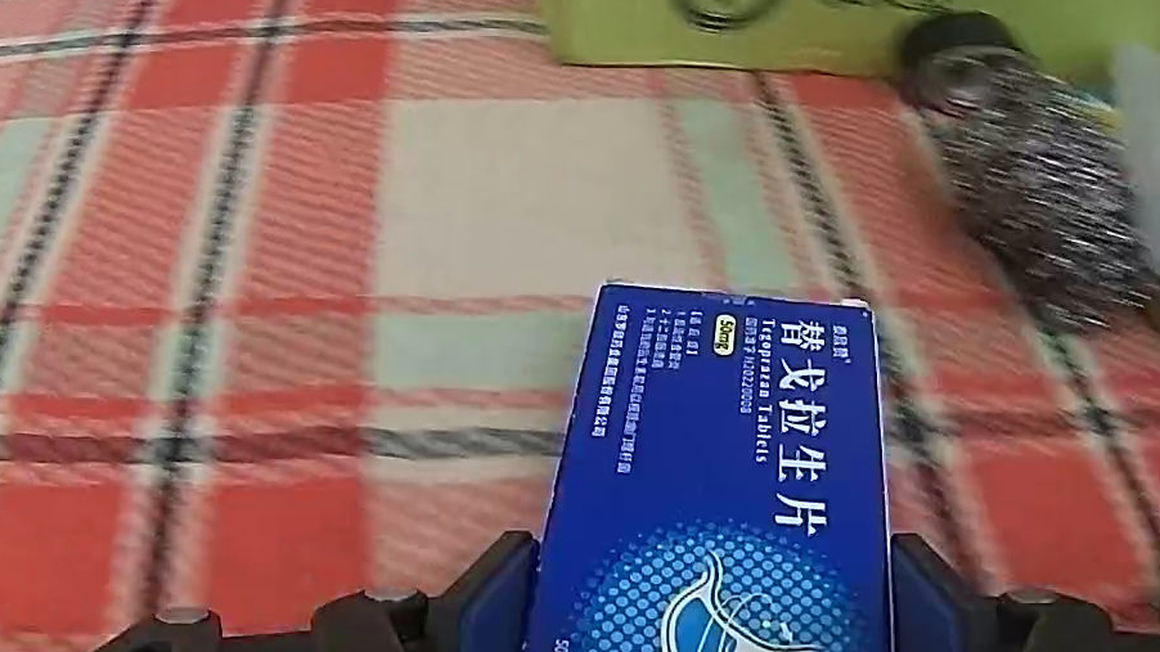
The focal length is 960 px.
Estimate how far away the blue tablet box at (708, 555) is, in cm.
14.2
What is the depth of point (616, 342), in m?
0.168
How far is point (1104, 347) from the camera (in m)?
0.234
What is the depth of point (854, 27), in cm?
29.0
